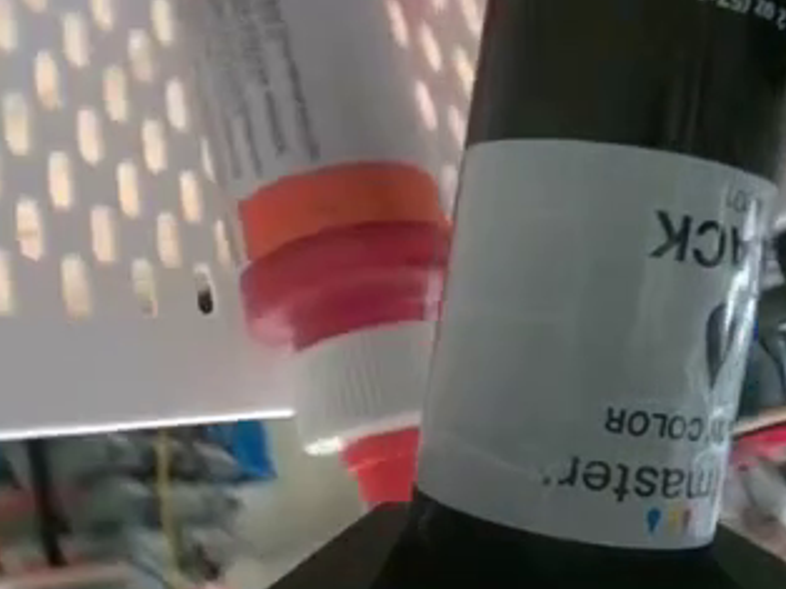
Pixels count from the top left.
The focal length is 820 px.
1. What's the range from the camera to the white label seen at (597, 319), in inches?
3.0 inches
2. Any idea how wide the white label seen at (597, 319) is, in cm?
3.1 centimeters
